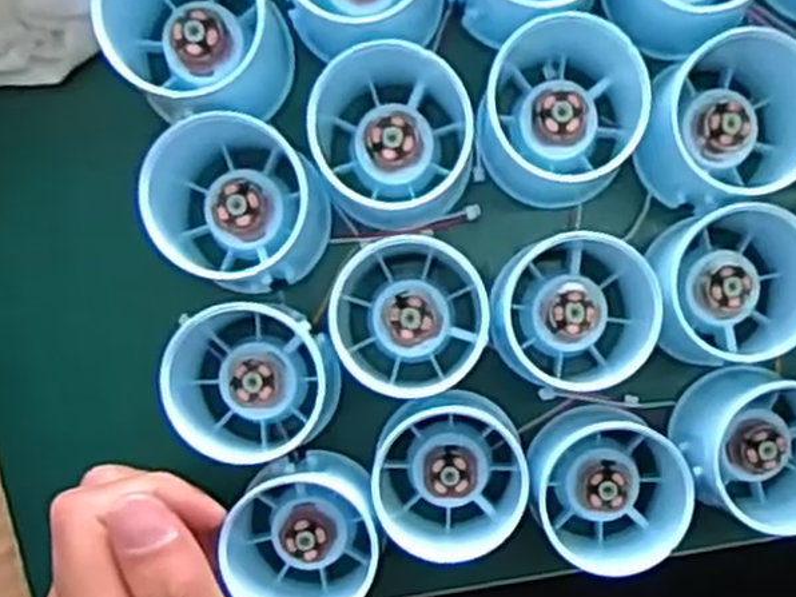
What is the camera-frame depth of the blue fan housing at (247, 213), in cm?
32.3
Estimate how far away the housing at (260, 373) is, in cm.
33.0
